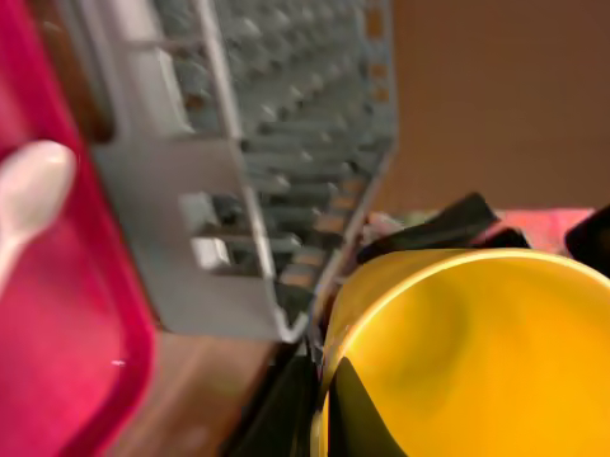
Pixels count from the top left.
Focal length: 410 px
Query: distance camera the spot at column 34, row 385
(in centimetres) Leave out the unit.
Result: 22.9
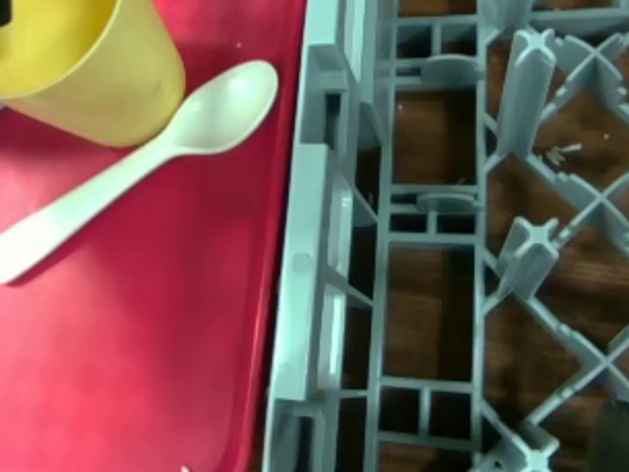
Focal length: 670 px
Query: distance camera the spot at column 34, row 421
(in centimetres) Leave out the unit.
Result: 28.3
